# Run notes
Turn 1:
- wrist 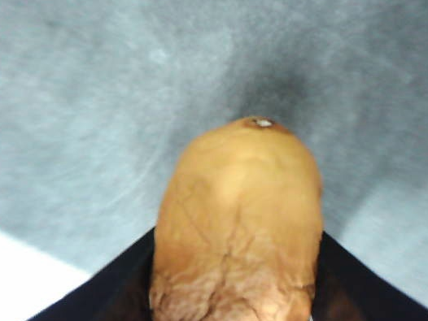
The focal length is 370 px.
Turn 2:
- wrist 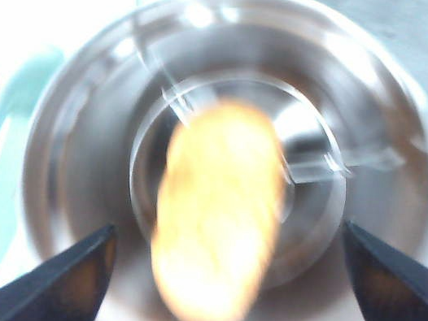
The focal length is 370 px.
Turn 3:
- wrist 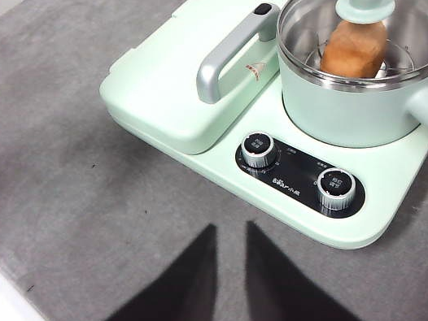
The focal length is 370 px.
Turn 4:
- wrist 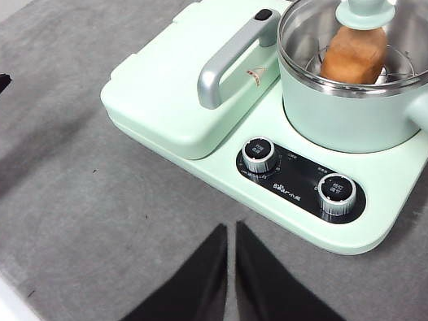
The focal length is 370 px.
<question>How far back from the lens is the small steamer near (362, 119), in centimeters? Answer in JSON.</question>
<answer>{"answer_cm": 31.8}</answer>
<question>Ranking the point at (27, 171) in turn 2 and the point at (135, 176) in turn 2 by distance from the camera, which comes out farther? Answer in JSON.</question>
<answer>{"answer": "point at (135, 176) in turn 2"}</answer>
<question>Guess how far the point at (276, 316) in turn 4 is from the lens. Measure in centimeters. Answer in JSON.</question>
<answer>{"answer_cm": 7.2}</answer>
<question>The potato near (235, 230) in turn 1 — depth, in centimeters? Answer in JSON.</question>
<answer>{"answer_cm": 8.3}</answer>
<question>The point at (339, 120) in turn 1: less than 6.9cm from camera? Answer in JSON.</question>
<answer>{"answer": false}</answer>
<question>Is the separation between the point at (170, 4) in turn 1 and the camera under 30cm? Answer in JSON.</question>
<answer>{"answer": true}</answer>
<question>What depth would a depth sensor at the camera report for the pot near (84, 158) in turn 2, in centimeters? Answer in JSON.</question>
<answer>{"answer_cm": 16.7}</answer>
